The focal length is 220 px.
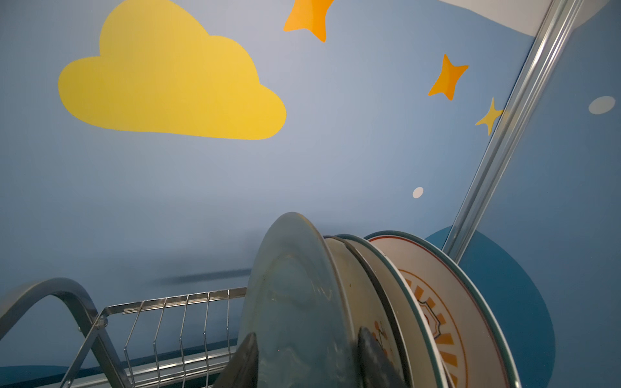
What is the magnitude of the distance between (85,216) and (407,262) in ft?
1.294

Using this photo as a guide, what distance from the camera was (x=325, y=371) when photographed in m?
0.091

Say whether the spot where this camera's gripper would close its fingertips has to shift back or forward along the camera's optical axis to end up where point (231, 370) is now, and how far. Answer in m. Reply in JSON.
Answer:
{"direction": "back", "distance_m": 0.025}

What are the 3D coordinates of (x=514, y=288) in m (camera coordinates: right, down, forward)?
(0.420, 0.145, 0.435)

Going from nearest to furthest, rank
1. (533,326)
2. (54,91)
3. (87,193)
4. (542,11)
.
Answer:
(54,91) → (87,193) → (542,11) → (533,326)

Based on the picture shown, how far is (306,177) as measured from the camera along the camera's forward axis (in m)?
0.360

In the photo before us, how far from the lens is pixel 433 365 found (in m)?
0.100

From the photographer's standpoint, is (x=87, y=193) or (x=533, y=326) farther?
(x=533, y=326)

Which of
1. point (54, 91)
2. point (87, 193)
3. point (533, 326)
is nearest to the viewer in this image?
point (54, 91)

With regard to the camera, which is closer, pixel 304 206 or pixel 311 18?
pixel 311 18

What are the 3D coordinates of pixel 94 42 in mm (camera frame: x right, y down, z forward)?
(-216, -161, 221)

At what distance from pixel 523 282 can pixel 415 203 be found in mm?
242

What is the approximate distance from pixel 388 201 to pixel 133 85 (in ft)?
1.400

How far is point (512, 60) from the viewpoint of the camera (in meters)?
0.364

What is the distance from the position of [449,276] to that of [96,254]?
1.425 feet

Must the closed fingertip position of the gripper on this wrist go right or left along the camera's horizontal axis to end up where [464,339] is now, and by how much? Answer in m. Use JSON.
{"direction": "right", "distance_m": 0.105}

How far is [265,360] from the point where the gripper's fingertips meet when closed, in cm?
6.6

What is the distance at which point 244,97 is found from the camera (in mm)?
280

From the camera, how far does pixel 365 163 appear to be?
0.382 metres

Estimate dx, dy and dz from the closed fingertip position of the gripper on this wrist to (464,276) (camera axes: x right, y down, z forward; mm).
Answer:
(107, -9, 51)

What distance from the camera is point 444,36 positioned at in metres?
0.315

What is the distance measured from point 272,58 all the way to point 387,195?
0.302 m

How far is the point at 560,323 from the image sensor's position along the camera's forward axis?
1.232ft

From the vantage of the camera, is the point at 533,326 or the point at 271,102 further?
the point at 533,326

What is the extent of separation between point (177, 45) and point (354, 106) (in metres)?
0.234

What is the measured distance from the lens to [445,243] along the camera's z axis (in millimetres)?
555

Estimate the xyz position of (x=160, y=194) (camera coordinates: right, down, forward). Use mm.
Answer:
(-204, -22, 303)
